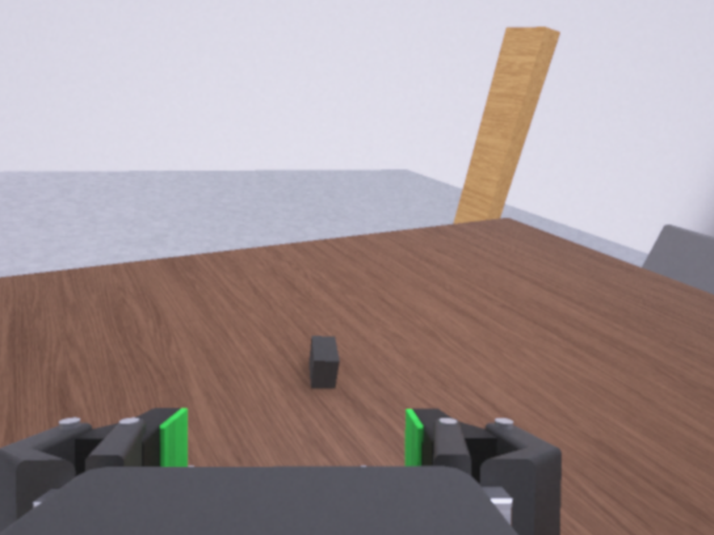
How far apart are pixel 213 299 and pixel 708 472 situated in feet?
1.74

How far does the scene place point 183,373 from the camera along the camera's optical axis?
0.37 m

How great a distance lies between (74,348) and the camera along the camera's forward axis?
1.233 feet

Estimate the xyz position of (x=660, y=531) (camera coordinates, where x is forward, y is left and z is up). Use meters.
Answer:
(0.289, -0.225, -0.196)

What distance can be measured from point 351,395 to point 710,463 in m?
0.33

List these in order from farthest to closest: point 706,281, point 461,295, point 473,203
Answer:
point 473,203 > point 706,281 > point 461,295

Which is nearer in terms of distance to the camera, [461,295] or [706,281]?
[461,295]

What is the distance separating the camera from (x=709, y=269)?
68.86 inches

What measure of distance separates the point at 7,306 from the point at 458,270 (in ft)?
2.05

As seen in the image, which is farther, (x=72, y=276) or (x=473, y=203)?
(x=473, y=203)

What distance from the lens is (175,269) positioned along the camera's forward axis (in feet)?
1.82

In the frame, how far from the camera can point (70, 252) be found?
7.733ft

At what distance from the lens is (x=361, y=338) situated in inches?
18.25

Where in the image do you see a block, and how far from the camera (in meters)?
[323, 362], 0.363 meters

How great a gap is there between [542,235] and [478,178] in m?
1.33

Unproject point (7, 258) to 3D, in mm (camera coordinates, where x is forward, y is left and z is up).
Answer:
(2179, 1959, 44)

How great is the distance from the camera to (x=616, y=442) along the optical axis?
36.8 cm

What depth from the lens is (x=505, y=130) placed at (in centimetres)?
206.5
